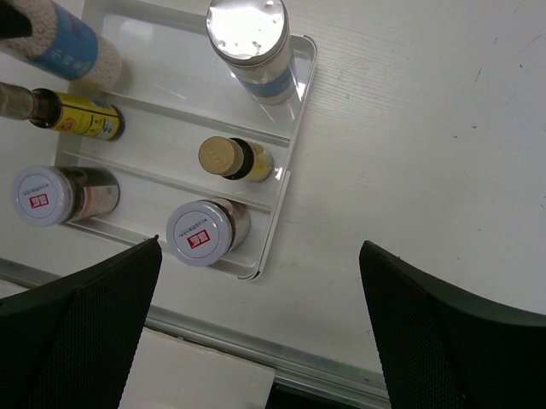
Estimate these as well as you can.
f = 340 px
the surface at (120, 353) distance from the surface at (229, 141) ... 16.7 cm
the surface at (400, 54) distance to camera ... 36.6 cm
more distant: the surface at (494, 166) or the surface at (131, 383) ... The surface at (131, 383)
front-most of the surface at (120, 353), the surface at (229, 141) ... The surface at (120, 353)
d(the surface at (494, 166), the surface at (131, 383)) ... 52.9 cm
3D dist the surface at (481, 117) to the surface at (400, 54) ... 11.2 cm
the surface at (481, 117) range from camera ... 36.3 cm
